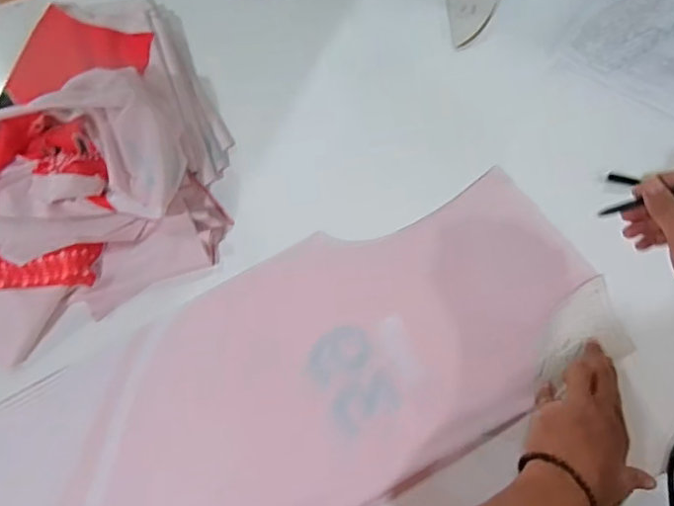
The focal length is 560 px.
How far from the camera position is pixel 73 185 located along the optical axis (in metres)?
0.608

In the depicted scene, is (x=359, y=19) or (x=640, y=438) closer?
(x=640, y=438)

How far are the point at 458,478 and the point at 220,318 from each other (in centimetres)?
28.8

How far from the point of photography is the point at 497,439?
1.826 ft

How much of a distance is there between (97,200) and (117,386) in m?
0.198

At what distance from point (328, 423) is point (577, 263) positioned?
0.310 m

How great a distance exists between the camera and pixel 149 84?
0.654 m

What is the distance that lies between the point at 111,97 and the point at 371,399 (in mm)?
420

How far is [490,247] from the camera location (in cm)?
59.6

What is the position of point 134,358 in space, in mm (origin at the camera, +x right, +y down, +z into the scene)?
(-211, 109, 608)

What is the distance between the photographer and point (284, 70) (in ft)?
2.282

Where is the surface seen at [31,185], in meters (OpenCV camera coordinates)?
(-0.336, -0.076, 0.632)

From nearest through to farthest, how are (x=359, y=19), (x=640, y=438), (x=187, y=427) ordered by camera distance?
(x=640, y=438) → (x=187, y=427) → (x=359, y=19)

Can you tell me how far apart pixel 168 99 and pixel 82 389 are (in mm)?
330

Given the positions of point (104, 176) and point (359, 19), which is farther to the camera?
point (359, 19)

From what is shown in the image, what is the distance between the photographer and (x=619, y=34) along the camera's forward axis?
0.645 metres

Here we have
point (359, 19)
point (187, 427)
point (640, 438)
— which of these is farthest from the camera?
point (359, 19)

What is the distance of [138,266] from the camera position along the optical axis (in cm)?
61.8

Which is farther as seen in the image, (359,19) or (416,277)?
(359,19)

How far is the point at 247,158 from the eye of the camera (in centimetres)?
66.2

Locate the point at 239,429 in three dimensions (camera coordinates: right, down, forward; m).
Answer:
(-0.099, 0.181, 0.598)

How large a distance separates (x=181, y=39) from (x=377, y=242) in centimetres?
36.0

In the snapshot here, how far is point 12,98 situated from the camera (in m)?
0.687
